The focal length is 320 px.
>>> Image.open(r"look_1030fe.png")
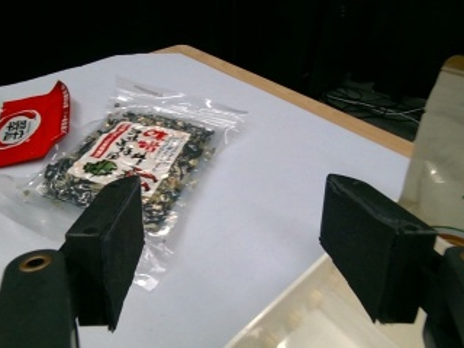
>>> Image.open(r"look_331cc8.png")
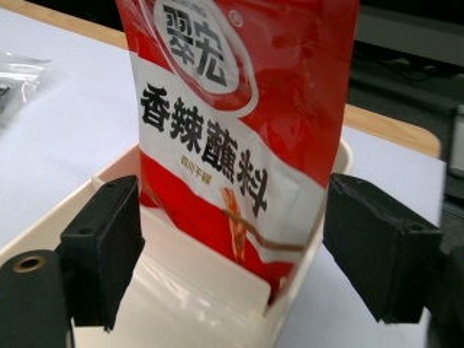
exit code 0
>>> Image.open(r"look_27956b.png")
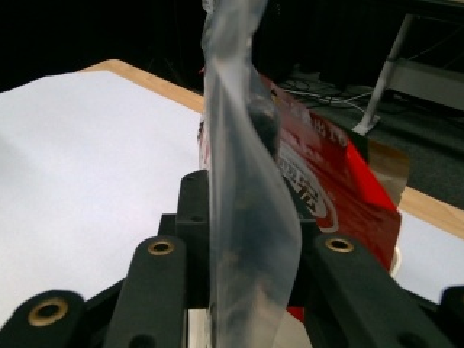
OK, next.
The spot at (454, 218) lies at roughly 43.6 centimeters from the camera.
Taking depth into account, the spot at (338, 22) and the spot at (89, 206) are 199.9 centimeters apart.
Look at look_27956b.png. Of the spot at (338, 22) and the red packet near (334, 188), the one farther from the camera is the spot at (338, 22).
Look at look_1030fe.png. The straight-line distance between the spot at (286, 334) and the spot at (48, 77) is 54.0 centimeters.
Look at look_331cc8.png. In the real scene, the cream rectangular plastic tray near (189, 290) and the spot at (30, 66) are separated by 32.7 centimeters, point to point.
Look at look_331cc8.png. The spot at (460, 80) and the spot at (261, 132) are 216.2 centimeters apart.
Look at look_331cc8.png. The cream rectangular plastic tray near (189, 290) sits 20.2 centimeters from the camera.
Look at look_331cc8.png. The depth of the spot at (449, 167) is 132.7 centimeters.
